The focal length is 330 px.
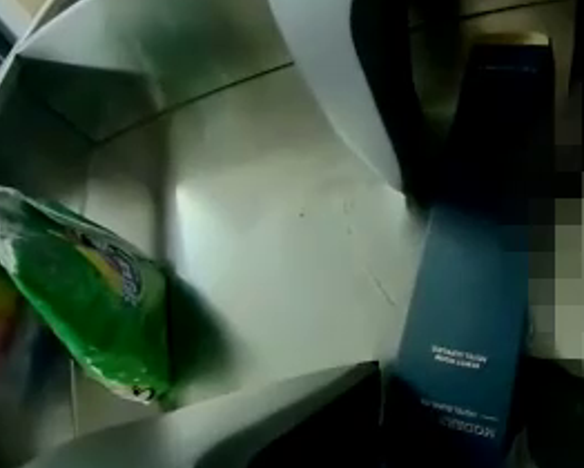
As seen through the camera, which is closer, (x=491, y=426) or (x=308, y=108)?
(x=491, y=426)

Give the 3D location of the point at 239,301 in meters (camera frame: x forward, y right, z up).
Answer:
(0.158, -0.023, -0.029)

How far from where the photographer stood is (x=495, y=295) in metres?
0.086

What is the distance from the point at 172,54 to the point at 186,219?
0.301 feet

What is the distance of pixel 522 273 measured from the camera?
0.273 feet

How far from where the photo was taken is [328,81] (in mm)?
91

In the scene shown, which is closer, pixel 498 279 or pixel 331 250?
pixel 498 279

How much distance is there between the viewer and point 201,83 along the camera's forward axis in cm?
20.5

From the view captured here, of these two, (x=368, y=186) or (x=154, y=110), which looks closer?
(x=368, y=186)

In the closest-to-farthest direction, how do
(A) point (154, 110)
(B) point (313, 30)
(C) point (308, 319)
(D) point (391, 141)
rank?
(B) point (313, 30) → (D) point (391, 141) → (C) point (308, 319) → (A) point (154, 110)

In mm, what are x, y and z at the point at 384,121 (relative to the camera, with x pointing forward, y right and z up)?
(96, 26, 34)

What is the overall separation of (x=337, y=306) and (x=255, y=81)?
0.137 metres

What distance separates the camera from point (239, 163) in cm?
18.2

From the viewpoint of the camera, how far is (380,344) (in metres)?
0.126

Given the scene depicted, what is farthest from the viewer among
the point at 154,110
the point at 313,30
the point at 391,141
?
the point at 154,110

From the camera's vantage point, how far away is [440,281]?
0.096 m

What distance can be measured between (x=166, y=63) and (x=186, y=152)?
5.3cm

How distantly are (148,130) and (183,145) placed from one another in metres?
0.038

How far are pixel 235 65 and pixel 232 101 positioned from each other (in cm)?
2.0

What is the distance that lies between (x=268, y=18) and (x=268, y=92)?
0.040m

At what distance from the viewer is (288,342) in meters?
0.143

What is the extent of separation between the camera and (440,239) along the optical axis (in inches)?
3.86

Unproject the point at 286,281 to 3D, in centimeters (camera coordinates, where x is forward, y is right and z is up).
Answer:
(15.1, -0.3, -2.0)
